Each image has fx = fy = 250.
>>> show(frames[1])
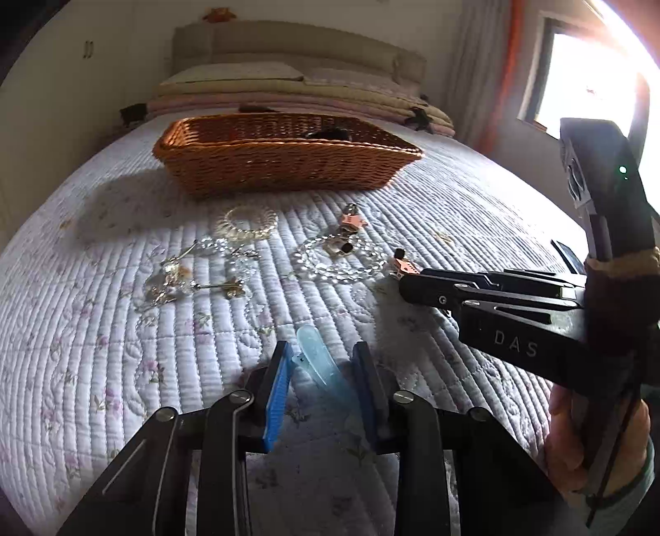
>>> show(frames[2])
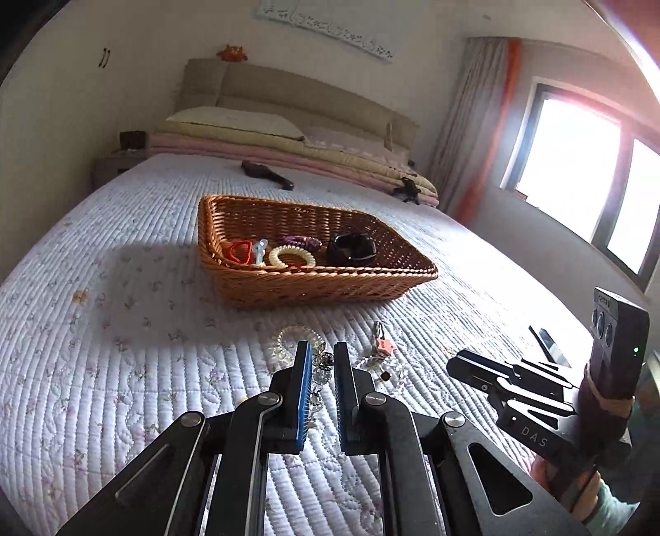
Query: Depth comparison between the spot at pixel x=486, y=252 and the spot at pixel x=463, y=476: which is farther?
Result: spot at pixel x=486, y=252
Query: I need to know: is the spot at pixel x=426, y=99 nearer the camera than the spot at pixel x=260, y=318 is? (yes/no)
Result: No
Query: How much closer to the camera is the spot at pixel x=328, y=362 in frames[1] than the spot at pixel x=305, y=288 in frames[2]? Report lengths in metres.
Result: 0.110
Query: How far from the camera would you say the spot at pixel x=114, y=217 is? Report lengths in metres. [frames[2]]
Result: 0.305
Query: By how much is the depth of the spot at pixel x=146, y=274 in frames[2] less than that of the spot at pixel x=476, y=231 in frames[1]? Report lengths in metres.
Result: 0.040
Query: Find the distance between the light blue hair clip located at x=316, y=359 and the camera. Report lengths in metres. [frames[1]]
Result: 0.125
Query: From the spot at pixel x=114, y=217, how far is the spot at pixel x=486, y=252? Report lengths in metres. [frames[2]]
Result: 1.251
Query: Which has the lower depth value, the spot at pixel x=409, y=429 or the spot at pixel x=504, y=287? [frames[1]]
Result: spot at pixel x=409, y=429
